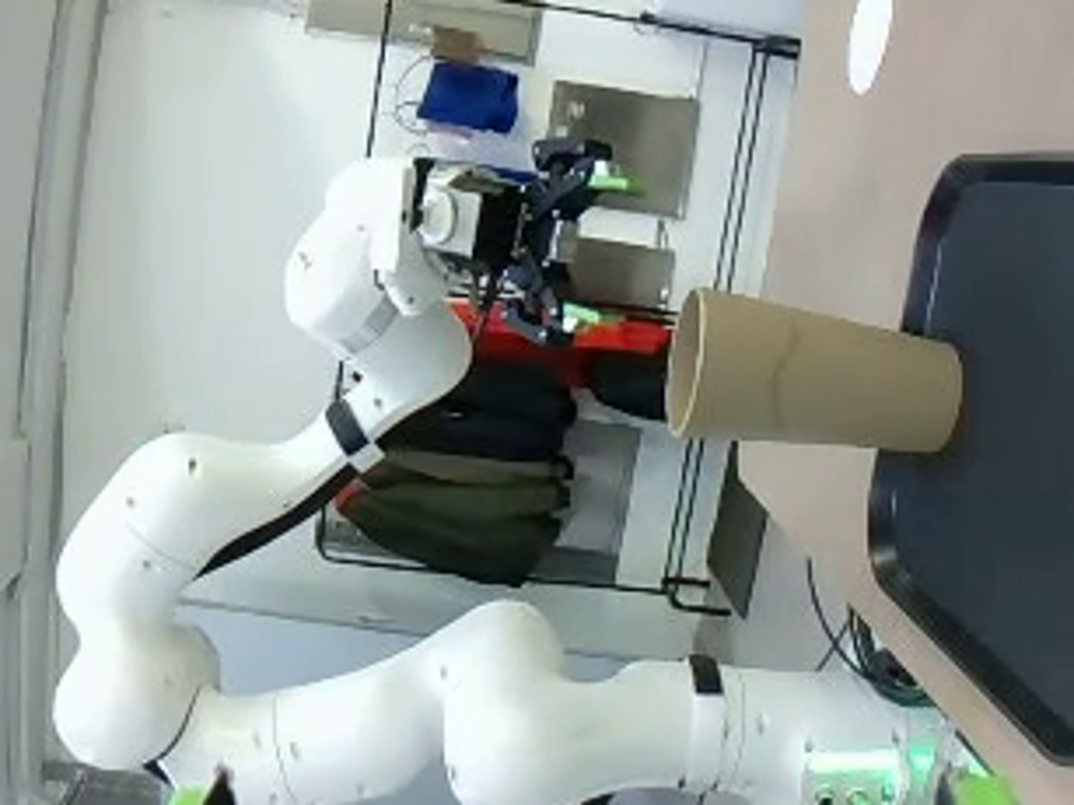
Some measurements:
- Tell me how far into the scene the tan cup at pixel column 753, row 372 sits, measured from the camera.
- ~66.8 cm
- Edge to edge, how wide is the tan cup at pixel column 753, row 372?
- ~7.0 cm
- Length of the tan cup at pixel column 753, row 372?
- ~17.0 cm
